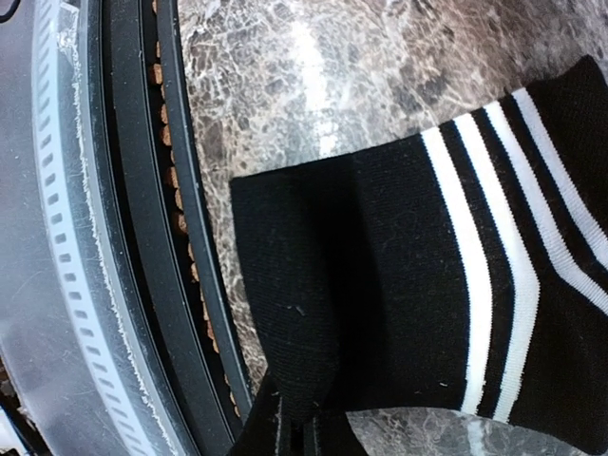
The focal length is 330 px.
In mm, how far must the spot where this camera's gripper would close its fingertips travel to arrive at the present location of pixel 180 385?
64

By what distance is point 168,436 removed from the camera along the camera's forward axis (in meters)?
0.137

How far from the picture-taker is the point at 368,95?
0.245 ft

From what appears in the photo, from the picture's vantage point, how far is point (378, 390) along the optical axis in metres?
0.081

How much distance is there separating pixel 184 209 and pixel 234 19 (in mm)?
64

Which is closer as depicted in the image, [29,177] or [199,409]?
[199,409]

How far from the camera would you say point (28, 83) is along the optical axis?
147mm

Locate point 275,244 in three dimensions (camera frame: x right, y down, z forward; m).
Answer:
(-0.004, 0.004, 0.067)

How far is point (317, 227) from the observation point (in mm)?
79

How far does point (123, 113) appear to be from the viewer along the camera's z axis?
0.368 ft

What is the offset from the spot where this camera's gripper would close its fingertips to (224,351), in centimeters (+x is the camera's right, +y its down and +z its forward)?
(-2.6, -0.7, 1.6)

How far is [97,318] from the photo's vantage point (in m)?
0.142

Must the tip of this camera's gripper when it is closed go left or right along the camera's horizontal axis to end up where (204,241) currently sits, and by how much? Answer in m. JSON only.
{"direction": "left", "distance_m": 0.030}

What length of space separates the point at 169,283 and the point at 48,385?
0.828 ft

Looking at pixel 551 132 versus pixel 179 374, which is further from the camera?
pixel 179 374

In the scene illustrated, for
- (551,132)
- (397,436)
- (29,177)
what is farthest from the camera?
(29,177)

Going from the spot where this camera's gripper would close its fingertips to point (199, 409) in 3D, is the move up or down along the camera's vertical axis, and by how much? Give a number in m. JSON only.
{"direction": "down", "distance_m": 0.030}

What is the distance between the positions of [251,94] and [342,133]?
3.0 centimetres

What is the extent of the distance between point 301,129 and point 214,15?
5.1cm

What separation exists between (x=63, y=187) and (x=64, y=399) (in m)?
0.206

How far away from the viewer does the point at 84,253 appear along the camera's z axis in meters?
0.136

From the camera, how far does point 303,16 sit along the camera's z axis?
77mm

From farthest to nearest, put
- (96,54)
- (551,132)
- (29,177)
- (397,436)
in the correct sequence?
(29,177), (96,54), (397,436), (551,132)

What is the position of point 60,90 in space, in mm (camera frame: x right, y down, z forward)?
(-122, -71, 128)

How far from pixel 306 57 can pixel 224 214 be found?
0.052 m

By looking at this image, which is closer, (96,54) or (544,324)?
(544,324)

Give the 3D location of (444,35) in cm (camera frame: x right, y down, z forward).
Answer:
(3.6, -4.6, 6.4)
